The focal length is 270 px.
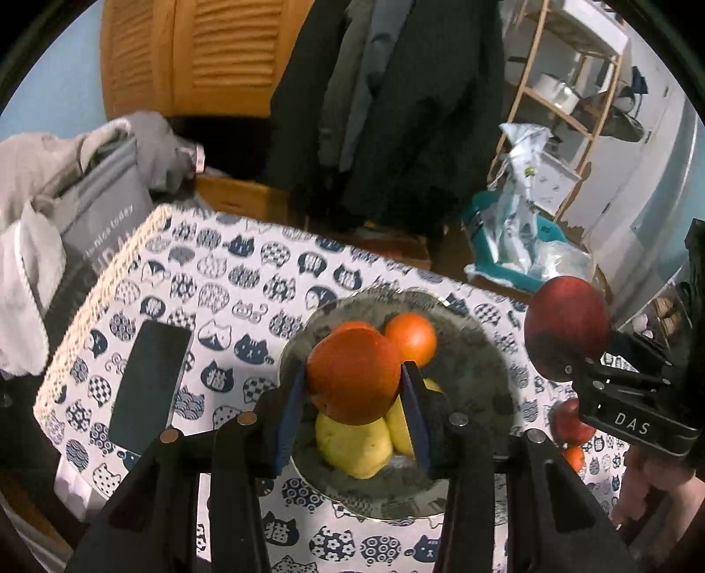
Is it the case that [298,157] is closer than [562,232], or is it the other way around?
[298,157]

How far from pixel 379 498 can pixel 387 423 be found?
8.8 centimetres

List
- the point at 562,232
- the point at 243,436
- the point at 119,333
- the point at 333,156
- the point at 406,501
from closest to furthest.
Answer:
1. the point at 243,436
2. the point at 406,501
3. the point at 119,333
4. the point at 333,156
5. the point at 562,232

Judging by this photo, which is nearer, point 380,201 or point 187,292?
point 187,292

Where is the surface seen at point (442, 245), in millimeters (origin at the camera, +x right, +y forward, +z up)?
(245, 682, 138)

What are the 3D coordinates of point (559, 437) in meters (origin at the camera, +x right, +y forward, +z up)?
(0.291, 0.253, -0.194)

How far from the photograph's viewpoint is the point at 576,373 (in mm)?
105

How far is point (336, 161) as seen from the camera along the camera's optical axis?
1.630 feet

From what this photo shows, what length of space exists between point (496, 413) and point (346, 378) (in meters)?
0.251

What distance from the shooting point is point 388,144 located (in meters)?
0.418

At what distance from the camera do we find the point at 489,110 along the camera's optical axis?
0.390 metres

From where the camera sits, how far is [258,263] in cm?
34.5

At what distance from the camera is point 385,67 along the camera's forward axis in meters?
0.330

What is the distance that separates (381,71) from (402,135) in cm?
12.7

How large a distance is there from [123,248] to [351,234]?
0.621 m

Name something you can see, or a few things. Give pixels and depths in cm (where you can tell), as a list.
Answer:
- dark glass plate [480,348]
- dark phone [147,386]: 22.1 cm
- small orange [573,456]
- cat-print tablecloth [229,282]: 32.4 cm

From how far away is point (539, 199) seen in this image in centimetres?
63.1

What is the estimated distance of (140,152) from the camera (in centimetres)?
41.5
